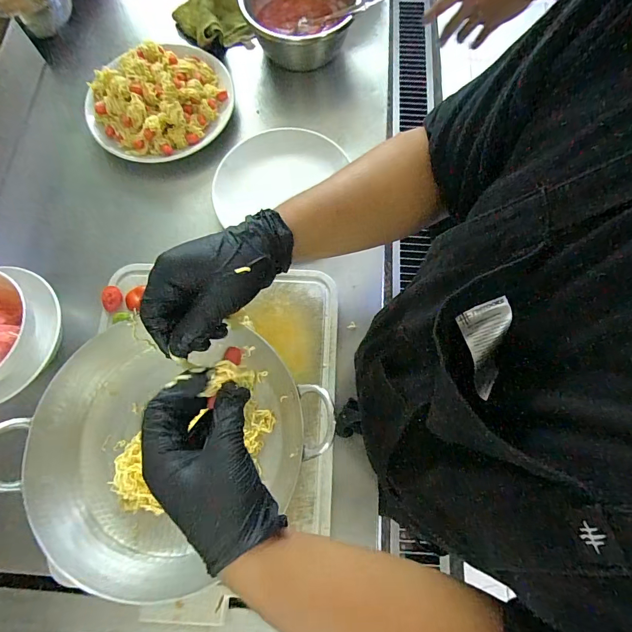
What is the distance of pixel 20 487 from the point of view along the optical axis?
1.411 feet

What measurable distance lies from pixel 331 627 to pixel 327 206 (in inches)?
12.11

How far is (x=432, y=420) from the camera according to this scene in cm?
36.3

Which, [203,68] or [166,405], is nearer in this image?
[166,405]

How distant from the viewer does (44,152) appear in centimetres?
69.1

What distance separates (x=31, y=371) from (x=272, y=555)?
0.43 metres

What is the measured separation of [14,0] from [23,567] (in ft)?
3.23

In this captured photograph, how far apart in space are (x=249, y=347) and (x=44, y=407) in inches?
10.19

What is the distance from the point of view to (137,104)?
63.7cm

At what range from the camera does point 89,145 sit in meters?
0.70

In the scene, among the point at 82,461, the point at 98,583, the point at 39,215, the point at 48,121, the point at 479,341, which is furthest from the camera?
the point at 48,121

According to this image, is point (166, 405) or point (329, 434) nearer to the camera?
point (166, 405)

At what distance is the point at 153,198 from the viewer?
63.9 cm

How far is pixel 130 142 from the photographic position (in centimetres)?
63.4

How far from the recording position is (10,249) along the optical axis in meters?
0.62

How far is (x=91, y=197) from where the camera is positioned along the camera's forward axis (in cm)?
67.2

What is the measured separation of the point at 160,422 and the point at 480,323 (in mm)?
222

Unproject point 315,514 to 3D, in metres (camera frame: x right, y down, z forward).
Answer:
(-0.001, 0.248, 0.474)

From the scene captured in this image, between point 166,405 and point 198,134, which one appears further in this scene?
point 198,134

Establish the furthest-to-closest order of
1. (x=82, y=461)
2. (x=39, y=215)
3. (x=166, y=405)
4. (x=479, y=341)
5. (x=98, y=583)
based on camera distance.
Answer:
(x=39, y=215), (x=82, y=461), (x=98, y=583), (x=166, y=405), (x=479, y=341)

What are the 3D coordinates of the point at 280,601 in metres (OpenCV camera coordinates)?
(-0.022, 0.177, 0.236)

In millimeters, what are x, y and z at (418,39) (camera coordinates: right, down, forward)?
(229, -617, 847)

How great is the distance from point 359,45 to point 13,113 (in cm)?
63.3
